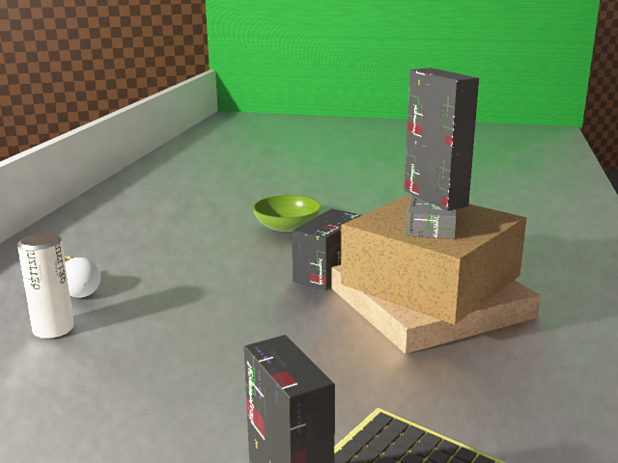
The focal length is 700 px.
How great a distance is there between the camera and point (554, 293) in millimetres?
1040

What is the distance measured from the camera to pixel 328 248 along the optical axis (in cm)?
103.5

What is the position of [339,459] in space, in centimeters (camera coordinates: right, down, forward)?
(2.9, 22.1, 67.8)

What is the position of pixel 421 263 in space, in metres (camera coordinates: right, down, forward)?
(0.143, 0.041, 0.887)

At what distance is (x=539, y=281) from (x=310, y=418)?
0.651m

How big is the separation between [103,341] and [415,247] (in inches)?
16.71

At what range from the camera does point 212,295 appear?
1.042m

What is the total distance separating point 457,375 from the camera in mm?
840

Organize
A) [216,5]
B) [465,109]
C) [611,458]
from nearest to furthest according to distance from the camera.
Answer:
[611,458]
[465,109]
[216,5]

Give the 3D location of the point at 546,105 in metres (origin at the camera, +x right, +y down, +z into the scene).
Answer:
(0.691, -0.367, 2.035)

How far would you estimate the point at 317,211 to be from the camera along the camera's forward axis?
1.261 meters

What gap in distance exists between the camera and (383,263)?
0.928m

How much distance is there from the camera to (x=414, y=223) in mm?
906

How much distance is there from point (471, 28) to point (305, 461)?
1707 mm

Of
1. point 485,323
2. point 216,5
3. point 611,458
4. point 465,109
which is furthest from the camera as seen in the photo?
point 216,5

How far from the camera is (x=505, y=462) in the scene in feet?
2.218

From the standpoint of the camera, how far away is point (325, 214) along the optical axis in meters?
1.115

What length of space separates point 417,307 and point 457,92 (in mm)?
278

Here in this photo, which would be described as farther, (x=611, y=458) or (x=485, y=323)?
(x=485, y=323)

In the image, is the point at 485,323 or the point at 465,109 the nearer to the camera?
the point at 465,109

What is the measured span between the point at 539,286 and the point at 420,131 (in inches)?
12.76

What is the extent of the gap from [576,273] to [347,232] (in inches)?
15.99
